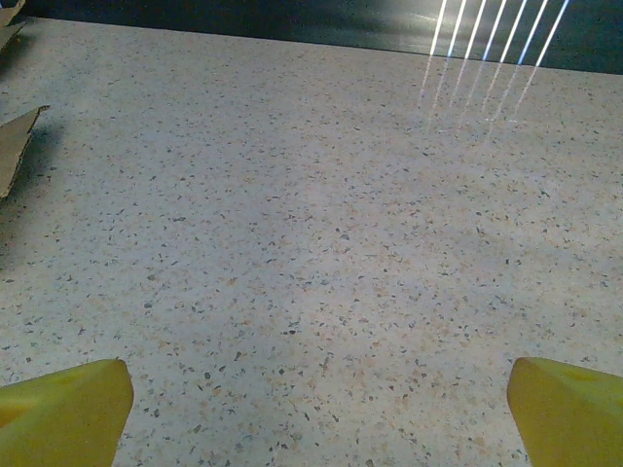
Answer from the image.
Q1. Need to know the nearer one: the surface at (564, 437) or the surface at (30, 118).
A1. The surface at (564, 437)

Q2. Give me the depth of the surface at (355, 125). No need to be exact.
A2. 31 centimeters

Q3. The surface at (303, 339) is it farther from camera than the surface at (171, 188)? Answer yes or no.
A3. No

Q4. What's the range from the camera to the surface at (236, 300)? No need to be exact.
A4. 20 centimeters

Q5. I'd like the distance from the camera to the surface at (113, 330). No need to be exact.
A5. 18 centimeters

